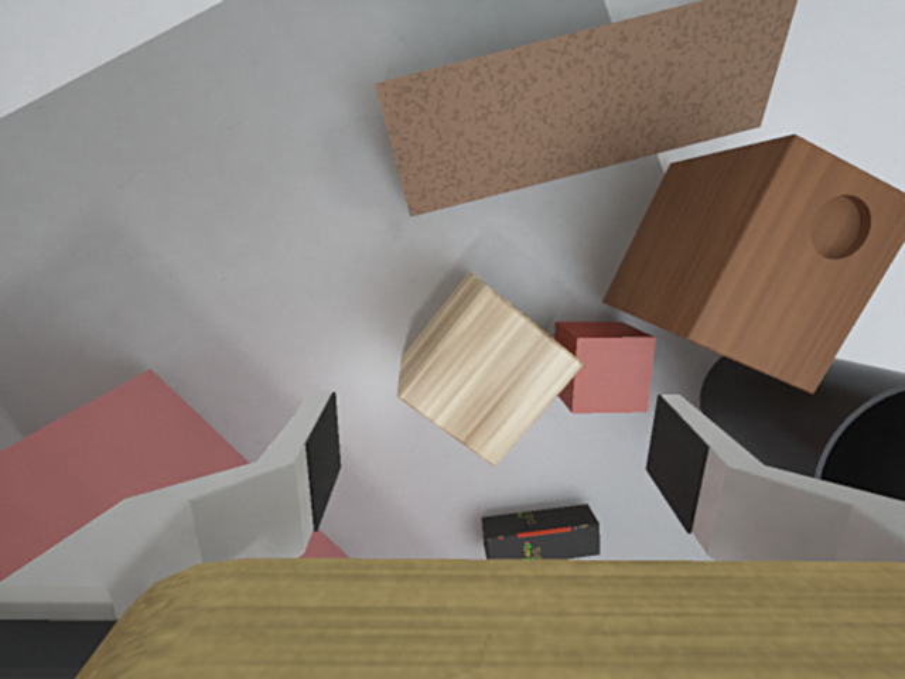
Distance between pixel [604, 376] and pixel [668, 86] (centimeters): 11.6
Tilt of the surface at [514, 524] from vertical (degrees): 0
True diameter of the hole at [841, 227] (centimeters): 1.9
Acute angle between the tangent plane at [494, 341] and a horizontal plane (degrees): 0
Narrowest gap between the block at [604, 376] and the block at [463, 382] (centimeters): 0.4
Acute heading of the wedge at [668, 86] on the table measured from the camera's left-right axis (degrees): 14
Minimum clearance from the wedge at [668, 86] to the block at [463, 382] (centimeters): 2.9
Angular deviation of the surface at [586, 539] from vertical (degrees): 90
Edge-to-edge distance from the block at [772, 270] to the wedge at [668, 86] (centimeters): 0.5
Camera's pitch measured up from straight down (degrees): 14
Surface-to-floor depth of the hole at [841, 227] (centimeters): 0.4
